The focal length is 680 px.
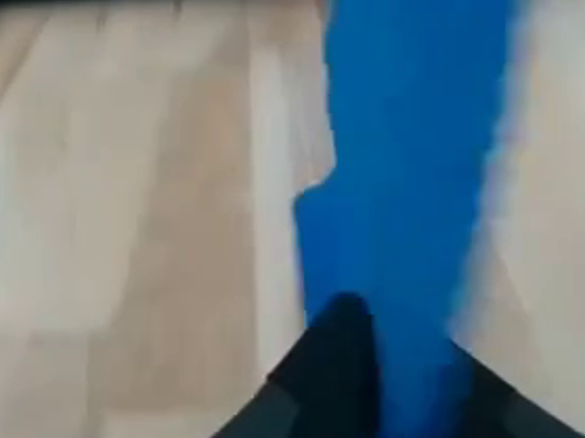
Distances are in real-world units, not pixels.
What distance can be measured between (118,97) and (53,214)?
0.097 m

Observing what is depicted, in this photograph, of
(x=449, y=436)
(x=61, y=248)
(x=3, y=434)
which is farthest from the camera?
(x=61, y=248)

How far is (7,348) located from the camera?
221 mm

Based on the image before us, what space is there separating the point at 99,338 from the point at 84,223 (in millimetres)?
64

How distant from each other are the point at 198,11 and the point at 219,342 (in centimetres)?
28.2

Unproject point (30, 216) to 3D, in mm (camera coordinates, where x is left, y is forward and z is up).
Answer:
(106, 277, 1)

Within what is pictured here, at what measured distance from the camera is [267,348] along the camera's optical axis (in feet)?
0.705

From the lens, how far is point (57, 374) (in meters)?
0.212

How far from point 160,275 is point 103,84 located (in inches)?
6.35

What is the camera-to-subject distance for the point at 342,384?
7.5cm

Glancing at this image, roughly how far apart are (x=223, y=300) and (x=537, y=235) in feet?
0.386

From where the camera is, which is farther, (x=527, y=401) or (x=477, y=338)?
(x=477, y=338)

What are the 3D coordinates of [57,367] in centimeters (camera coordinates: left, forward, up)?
(7.3, 21.4, -4.6)

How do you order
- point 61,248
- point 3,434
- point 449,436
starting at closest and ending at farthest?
1. point 449,436
2. point 3,434
3. point 61,248

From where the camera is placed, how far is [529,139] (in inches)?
11.83

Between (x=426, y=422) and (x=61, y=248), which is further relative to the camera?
(x=61, y=248)

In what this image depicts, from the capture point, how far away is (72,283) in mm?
244

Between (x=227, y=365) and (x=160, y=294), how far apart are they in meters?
0.042

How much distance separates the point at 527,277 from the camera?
233mm

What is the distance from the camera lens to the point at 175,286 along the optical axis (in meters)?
0.240

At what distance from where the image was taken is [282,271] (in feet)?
0.797

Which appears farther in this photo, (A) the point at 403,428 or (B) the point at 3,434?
(B) the point at 3,434

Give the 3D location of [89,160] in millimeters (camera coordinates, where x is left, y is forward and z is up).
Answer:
(91, 307, 26)
